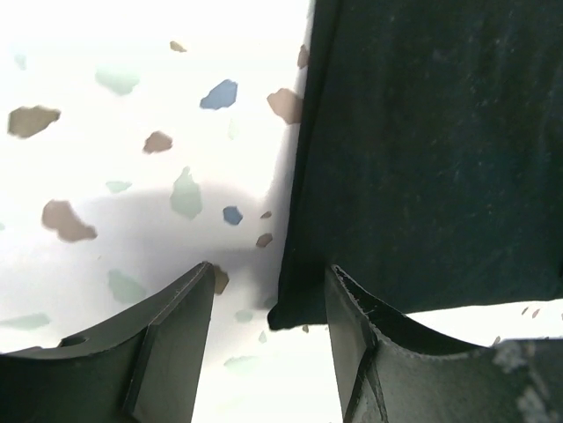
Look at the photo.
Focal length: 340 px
In camera coordinates, the spot at pixel (312, 13) has a depth of 13.2 cm.
In camera coordinates, the spot at pixel (505, 266) has a depth of 22.2 cm.
In camera coordinates, the spot at pixel (212, 125) has a depth of 13.2 cm.
In camera coordinates, the spot at pixel (4, 130) has a depth of 10.6 cm.
In camera coordinates, the spot at pixel (424, 319) has a depth of 23.4 cm.
In camera coordinates, the spot at pixel (220, 67) has a depth of 12.5 cm.
The real-world distance between the spot at pixel (78, 274) and the spot at pixel (505, 266) is approximately 24.2 cm.
